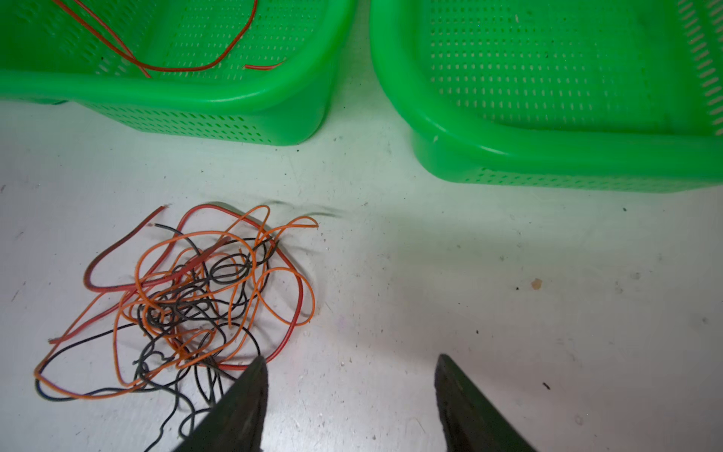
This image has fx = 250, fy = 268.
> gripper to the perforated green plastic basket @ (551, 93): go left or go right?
That's right.
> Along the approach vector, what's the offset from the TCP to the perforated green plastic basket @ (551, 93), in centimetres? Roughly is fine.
Looks like 16 cm.
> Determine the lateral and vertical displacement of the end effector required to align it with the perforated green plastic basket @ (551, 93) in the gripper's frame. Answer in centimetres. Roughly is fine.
You'd move 17 cm right and 8 cm up.
